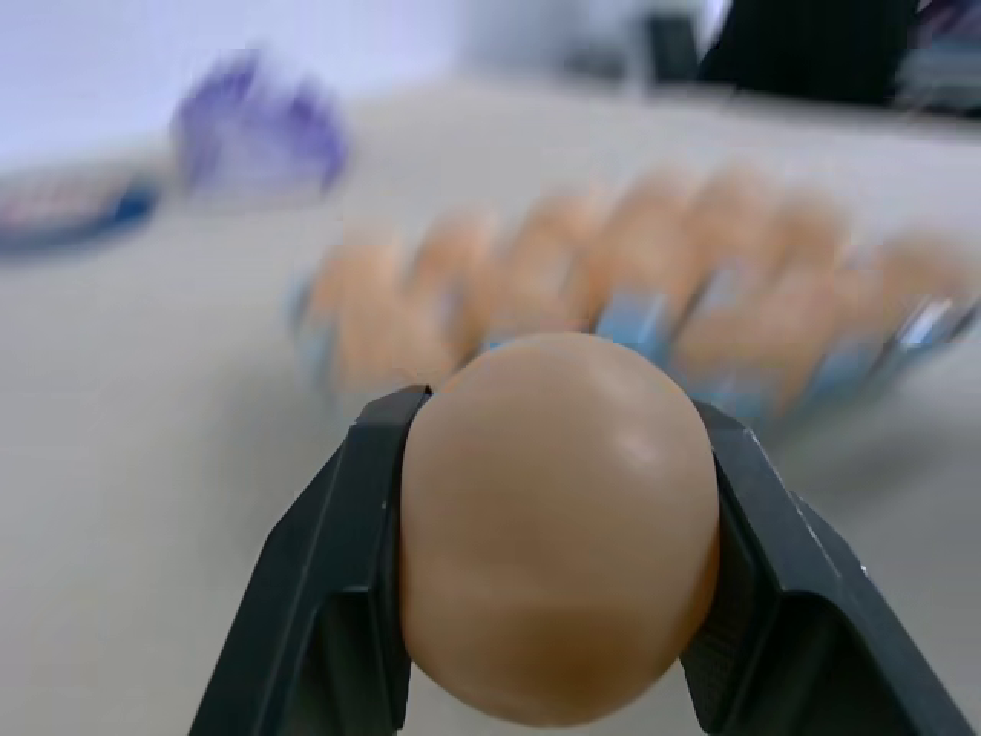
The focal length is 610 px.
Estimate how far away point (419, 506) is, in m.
0.066
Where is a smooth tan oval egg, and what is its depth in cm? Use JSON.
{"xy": [560, 494], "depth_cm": 6.1}
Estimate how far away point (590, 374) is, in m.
0.069
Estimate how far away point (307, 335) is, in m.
0.211
